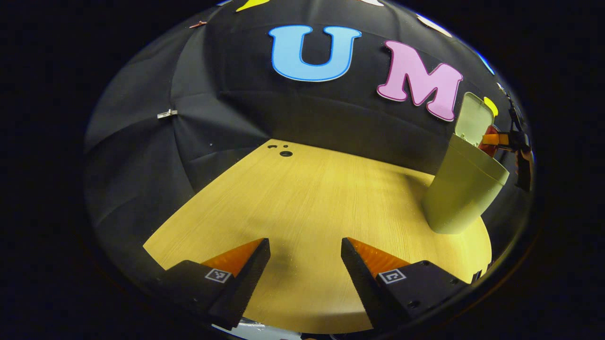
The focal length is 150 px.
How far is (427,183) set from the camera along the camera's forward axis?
0.521m

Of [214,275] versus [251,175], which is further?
[251,175]

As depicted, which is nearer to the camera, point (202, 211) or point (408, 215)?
point (202, 211)

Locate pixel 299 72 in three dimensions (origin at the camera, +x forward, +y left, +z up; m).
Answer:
(0.428, 0.014, 0.415)

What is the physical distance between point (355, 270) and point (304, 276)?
167 mm

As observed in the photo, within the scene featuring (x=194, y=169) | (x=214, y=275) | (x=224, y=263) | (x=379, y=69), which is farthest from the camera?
(x=194, y=169)

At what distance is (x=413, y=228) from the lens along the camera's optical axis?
316mm

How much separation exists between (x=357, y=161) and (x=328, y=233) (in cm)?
42.8

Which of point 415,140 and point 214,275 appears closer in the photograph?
point 214,275

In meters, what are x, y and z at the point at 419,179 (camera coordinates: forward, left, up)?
(0.554, -0.543, -0.023)

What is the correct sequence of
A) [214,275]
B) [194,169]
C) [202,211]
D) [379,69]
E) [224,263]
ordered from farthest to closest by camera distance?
[194,169]
[379,69]
[202,211]
[224,263]
[214,275]

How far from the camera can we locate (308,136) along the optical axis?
0.629 metres

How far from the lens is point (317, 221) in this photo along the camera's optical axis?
1.104ft

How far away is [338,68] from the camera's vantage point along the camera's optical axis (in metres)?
0.387

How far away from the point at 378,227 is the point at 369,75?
1.788 feet

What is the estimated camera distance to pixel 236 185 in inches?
16.32

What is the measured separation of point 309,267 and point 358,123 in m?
0.550

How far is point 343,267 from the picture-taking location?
0.231m

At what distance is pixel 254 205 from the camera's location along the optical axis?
0.358 m

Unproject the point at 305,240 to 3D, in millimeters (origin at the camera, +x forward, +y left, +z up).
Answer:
(286, -3, -154)

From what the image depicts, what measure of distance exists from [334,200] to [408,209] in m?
0.248

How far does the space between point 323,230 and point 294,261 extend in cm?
10.6

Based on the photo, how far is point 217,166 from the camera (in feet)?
2.313
